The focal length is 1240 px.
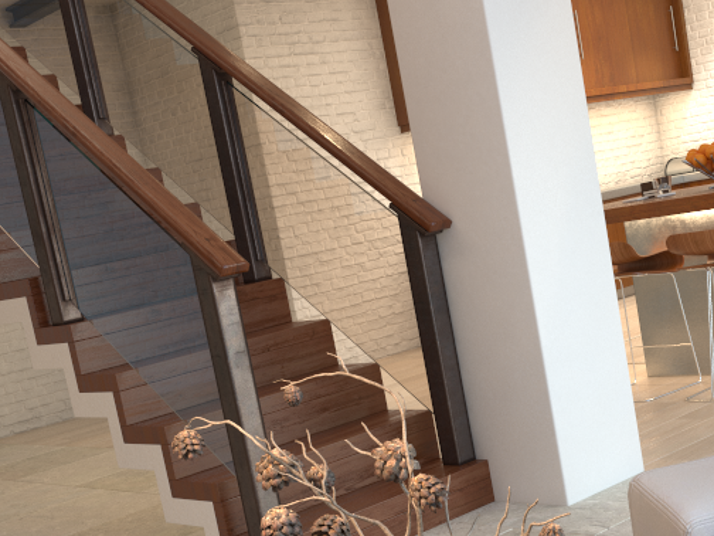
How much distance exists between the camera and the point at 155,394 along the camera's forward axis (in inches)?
175

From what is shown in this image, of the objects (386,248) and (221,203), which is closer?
(386,248)

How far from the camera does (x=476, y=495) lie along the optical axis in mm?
4407

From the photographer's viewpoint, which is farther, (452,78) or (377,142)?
(377,142)

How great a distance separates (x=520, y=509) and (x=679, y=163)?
7831 mm

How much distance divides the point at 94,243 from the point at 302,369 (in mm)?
989

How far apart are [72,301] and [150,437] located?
0.66 m

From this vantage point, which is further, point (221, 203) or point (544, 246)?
point (221, 203)

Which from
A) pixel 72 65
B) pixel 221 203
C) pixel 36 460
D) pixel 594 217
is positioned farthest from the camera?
pixel 36 460

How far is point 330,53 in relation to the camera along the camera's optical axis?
9.35 metres

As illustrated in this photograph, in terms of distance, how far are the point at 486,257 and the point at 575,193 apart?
15.3 inches

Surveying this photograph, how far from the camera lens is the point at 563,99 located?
4.35 meters

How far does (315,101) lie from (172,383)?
17.3ft

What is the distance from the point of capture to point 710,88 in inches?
449

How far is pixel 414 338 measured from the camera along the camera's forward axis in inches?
180

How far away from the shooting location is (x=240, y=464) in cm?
389

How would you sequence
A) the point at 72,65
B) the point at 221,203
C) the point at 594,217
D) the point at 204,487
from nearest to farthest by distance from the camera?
the point at 204,487, the point at 594,217, the point at 221,203, the point at 72,65

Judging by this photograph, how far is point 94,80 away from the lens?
5905 millimetres

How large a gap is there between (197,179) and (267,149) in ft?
1.73

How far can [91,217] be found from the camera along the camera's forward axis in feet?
14.4

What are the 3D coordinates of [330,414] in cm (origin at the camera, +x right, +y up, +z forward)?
(-10, -56, 465)

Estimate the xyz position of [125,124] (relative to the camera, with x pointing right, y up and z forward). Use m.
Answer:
(-1.06, 0.64, 5.78)

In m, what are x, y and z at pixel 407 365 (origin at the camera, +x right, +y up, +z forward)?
(0.19, -0.37, 4.62)
